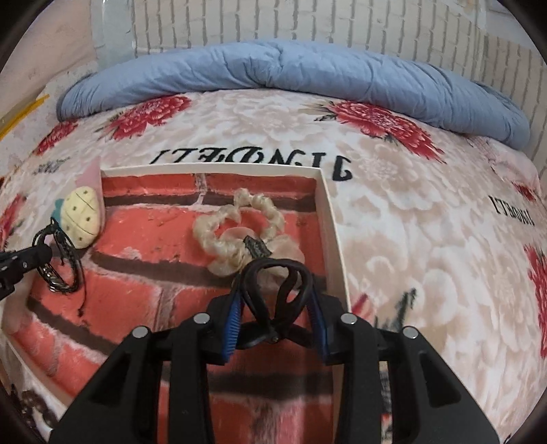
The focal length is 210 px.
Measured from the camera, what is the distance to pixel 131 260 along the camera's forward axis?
153 millimetres

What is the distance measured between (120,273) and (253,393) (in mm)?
143

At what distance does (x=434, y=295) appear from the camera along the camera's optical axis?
0.460ft

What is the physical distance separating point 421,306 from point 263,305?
143 mm

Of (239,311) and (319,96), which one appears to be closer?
(239,311)

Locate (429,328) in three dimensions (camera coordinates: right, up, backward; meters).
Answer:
(0.129, -0.087, -0.123)

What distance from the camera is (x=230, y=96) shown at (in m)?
0.438

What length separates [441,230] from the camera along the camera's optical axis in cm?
18.3

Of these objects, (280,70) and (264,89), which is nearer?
(280,70)

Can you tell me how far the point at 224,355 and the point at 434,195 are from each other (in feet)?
0.953

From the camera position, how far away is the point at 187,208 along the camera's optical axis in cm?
19.6

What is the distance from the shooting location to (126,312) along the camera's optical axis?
0.123 meters

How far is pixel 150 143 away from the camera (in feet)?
0.962

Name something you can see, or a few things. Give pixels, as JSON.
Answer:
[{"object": "black hair clip", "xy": [274, 290]}]

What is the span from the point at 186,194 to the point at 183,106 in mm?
361

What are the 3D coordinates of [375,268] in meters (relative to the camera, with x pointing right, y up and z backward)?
(0.088, -0.039, -0.165)

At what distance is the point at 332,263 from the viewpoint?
143mm

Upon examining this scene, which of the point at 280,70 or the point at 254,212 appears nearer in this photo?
the point at 254,212
